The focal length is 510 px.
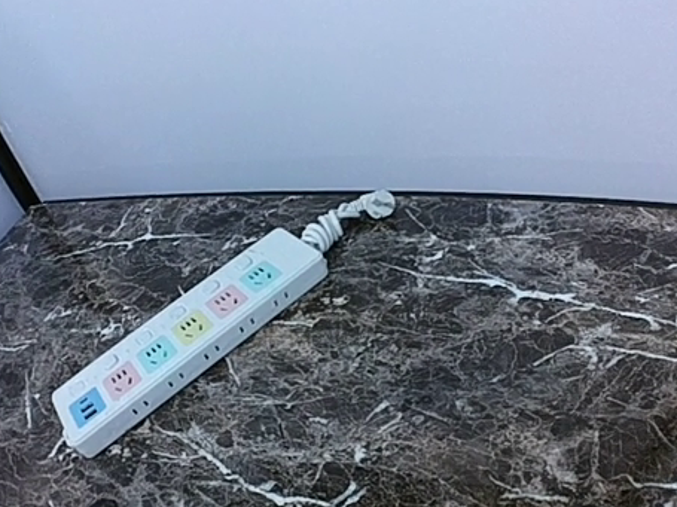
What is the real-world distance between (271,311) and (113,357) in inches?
6.39

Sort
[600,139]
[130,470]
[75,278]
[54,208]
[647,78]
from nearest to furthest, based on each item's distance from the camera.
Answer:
[130,470]
[647,78]
[600,139]
[75,278]
[54,208]

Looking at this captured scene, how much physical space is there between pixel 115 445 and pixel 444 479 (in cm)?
29.0

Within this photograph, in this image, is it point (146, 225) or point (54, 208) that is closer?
point (146, 225)

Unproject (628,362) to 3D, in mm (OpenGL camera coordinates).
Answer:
(242, -88, -372)

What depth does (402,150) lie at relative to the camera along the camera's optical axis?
1.959 feet

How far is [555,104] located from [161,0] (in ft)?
1.532

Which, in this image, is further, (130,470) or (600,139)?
(600,139)

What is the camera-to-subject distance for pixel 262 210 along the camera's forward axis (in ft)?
2.097

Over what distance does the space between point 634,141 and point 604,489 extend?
0.377 m

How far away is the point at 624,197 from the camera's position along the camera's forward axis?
54.1 centimetres

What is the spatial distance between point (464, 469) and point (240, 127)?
48.8cm

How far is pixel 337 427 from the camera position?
38.9 cm

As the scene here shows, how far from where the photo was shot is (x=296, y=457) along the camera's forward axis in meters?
0.376

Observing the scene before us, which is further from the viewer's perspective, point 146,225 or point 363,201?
point 146,225

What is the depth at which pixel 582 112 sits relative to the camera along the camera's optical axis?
0.494 meters

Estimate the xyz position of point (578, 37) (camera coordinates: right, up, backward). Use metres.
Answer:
(0.238, 0.219, -0.443)

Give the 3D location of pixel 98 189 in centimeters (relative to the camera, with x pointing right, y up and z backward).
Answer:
(-40.6, 11.2, -79.8)

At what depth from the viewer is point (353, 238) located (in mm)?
559

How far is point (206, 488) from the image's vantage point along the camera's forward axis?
0.367m

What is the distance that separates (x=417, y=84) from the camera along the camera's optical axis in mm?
533

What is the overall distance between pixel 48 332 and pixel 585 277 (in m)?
0.604

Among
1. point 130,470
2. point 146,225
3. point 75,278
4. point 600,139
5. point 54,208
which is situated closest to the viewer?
point 130,470
